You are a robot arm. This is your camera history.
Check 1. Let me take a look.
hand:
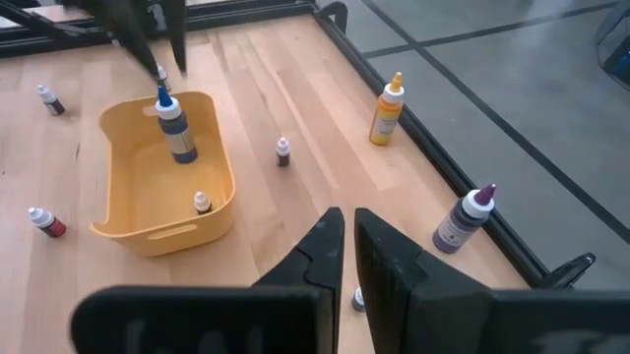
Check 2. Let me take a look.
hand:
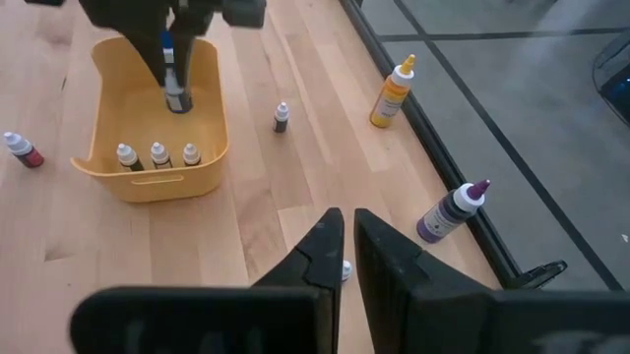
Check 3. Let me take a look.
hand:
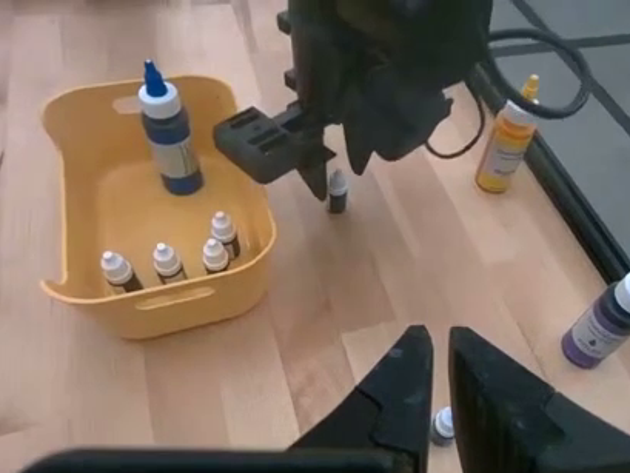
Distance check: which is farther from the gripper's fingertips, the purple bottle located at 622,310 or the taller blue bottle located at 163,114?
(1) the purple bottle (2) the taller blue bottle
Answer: (2) the taller blue bottle
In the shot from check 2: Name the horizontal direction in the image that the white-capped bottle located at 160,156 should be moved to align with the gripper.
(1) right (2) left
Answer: (1) right
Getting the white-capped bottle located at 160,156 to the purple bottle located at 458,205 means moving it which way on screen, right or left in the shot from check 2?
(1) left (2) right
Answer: (2) right
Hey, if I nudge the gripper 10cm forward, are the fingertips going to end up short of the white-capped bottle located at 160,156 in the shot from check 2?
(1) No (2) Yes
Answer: (2) Yes
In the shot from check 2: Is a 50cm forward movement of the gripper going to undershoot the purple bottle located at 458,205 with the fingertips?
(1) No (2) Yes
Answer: (1) No
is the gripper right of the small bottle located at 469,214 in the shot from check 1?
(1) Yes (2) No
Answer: (2) No
